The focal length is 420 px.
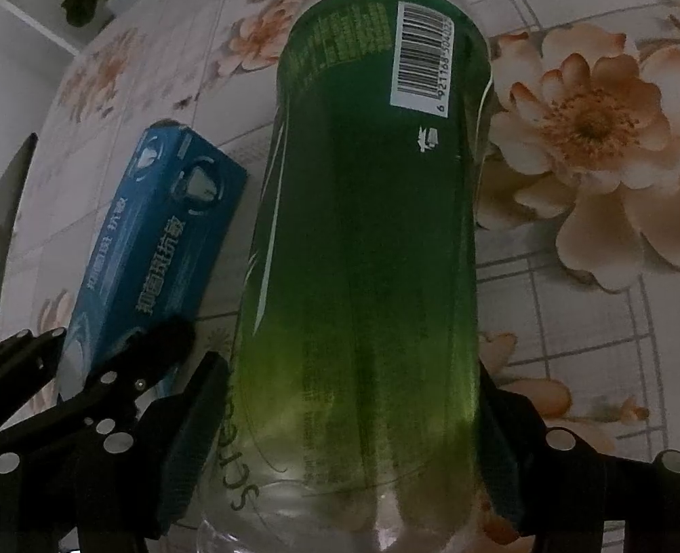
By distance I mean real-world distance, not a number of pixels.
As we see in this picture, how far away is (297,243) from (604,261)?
9.5 centimetres

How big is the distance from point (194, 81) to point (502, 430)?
277mm

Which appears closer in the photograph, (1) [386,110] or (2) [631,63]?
(1) [386,110]

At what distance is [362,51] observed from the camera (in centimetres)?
10.1

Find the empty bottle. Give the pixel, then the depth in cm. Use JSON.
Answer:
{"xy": [373, 231], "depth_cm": 9.2}

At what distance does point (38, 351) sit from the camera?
0.16 metres

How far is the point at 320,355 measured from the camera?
0.09 meters

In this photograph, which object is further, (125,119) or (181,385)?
(125,119)

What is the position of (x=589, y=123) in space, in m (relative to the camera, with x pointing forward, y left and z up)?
(0.125, -0.091, 0.054)

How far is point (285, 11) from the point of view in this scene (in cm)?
23.2

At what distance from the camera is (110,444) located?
0.238 feet

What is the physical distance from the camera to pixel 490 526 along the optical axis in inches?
4.18

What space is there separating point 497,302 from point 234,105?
18.1 cm

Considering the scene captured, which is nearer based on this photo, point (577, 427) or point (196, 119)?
point (577, 427)

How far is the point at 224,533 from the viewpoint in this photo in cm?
8.5

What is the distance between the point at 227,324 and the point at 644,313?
0.522ft

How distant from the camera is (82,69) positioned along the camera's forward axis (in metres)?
0.44

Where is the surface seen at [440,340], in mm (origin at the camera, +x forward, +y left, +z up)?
(89, -22, -14)
